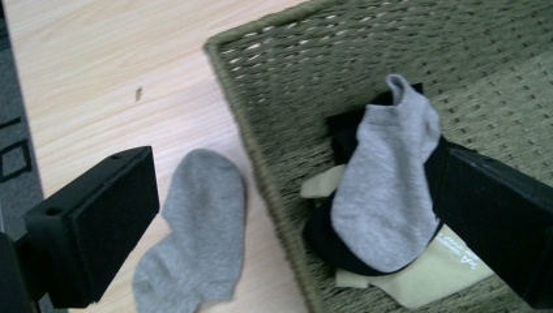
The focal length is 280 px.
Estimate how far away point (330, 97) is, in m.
0.27
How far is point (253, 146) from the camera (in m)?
0.14
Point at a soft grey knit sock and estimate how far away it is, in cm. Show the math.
Position in the image: (385, 221)
Edge pixels: (368, 264), (425, 99)
Size in pixels = √((425 − 368)² + (264 − 99)²) = 175 px
Physical size ≈ 12.2 cm
Distance = focal length × physical size ÷ size in pixels = 280 × 12.2 ÷ 175 = 19.5 cm
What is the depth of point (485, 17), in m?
0.25
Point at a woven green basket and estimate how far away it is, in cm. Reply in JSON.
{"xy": [304, 63], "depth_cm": 21.1}
